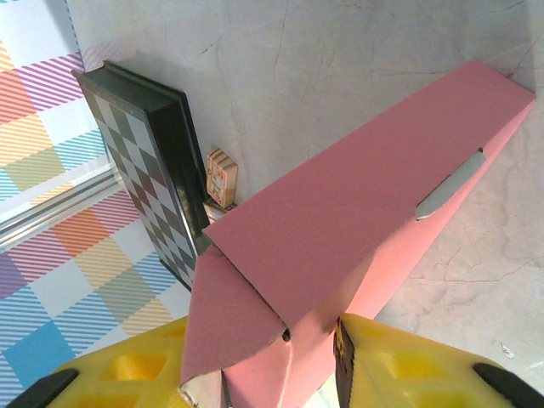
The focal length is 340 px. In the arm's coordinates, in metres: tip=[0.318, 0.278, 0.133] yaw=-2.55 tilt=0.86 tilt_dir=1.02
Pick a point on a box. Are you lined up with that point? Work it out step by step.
Box: at (357, 213)
Where the gripper would land, going straight down: (464, 151)
Gap right in the image ≈ 0.003 m
Gap up in the image ≈ 0.030 m (measured parallel to the ground, though from here the point appears below the landing spot)
Image right, in the arm's axes = (cos(yaw), sin(yaw)) = (cos(-2.55), sin(-2.55)) = (-0.830, -0.558)
Image up, in the arm's axes = (-sin(yaw), cos(yaw)) = (0.558, -0.830)
Move = gap right × image right + gap up × image up = 0.003 × (-0.830, -0.558) + 0.030 × (0.558, -0.830) = (0.014, -0.027) m
Target = tip + move = (0.318, 0.278) + (0.014, -0.027) = (0.332, 0.251) m
Length of the move = √(0.014² + (-0.027)²) = 0.030 m
Lined up (within 0.02 m)? 0.030 ≥ 0.02, so no
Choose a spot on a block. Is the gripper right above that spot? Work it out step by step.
Block: at (222, 178)
Where the gripper would land, going straight down: (464, 151)
Gap right in the image ≈ -0.177 m
Gap up in the image ≈ -0.110 m
Image right, in the arm's axes = (cos(yaw), sin(yaw)) = (cos(-2.55), sin(-2.55)) = (-0.830, -0.558)
Image up, in the arm's axes = (-sin(yaw), cos(yaw)) = (0.558, -0.830)
Move = gap right × image right + gap up × image up = -0.177 × (-0.830, -0.558) + (-0.110) × (0.558, -0.830) = (0.086, 0.190) m
Target = tip + move = (0.318, 0.278) + (0.086, 0.190) = (0.404, 0.468) m
Length of the move = √(0.086² + 0.190²) = 0.209 m
Lined up (within 0.02 m)? 0.209 ≥ 0.02, so no
